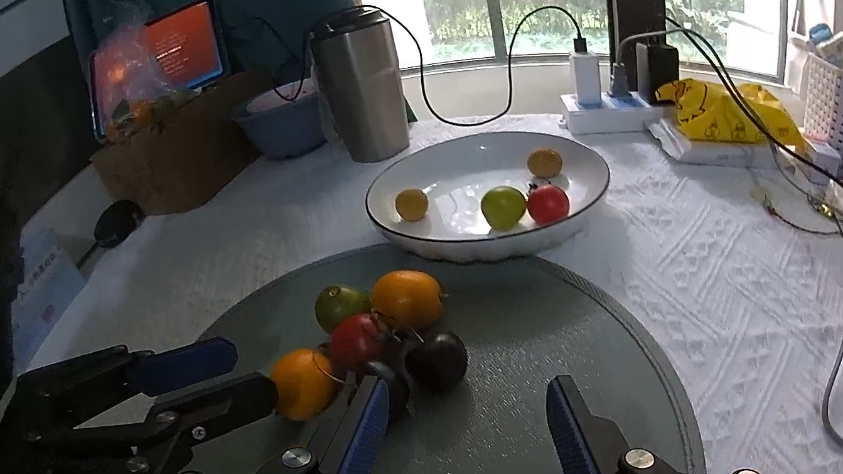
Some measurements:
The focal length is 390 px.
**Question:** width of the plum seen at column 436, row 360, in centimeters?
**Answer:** 2.6 cm

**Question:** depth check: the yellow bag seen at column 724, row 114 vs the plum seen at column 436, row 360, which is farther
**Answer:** The yellow bag

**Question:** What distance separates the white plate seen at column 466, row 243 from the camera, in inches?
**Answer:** 8.2 in

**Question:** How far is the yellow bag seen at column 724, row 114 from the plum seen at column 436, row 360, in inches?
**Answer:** 12.5 in

